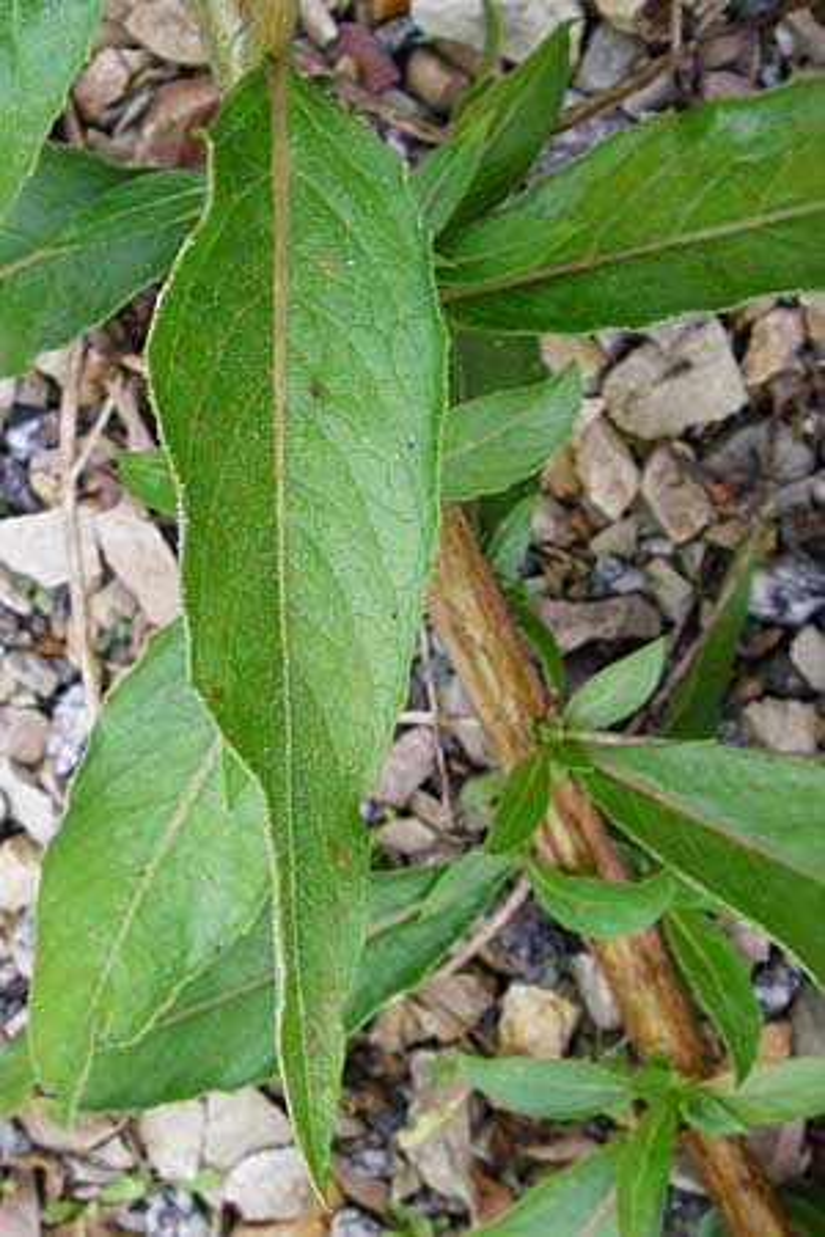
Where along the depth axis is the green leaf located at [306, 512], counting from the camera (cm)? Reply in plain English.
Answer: It's roughly 32.6 centimeters from the lens.
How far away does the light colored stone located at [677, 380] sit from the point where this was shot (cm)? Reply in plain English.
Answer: The light colored stone located at [677, 380] sits about 48.7 centimeters away.
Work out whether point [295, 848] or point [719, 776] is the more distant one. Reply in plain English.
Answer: Point [719, 776] is more distant.
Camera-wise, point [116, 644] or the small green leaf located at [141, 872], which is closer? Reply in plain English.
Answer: The nearer one is the small green leaf located at [141, 872].
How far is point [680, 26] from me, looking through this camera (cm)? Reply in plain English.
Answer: It's about 47.7 centimeters away.
